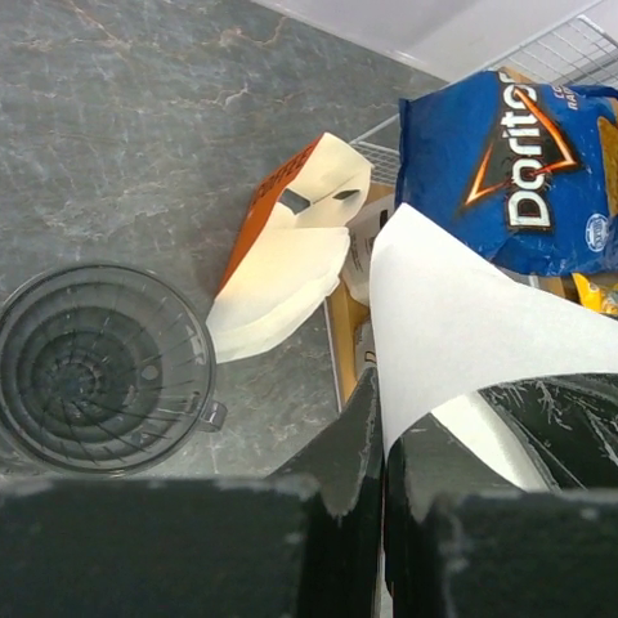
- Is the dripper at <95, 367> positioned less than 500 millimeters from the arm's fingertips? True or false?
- true
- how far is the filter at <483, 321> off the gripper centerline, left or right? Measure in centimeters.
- Close to 2.2 centimeters right.
